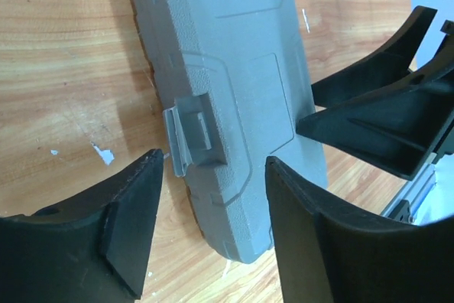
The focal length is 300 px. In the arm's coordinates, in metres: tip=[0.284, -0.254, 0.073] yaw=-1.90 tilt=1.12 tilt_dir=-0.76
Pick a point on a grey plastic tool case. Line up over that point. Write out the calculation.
Grey plastic tool case: pixel (217, 16)
Spot straight below the gripper: (170, 156)
Offset right in the picture ≈ 0.014 m
Offset up in the picture ≈ 0.083 m
Picture right, in the arm's axes = (cos(yaw), sin(yaw)) = (cos(-1.90), sin(-1.90)) = (-0.323, -0.946)
Picture up, in the arm's axes = (-sin(yaw), cos(yaw)) = (0.946, -0.323)
Move = offset right · picture right + offset up · picture up = 0.014 · (-0.323, -0.946) + 0.083 · (0.946, -0.323) = (0.074, -0.040) m
New position = tip + move = (0.284, -0.254) + (0.074, -0.040) = (0.358, -0.294) m
Length of the move = √(0.074² + (-0.040)²) = 0.084 m
Lined up already (within 0.02 m)? 0.084 ≥ 0.02, so no
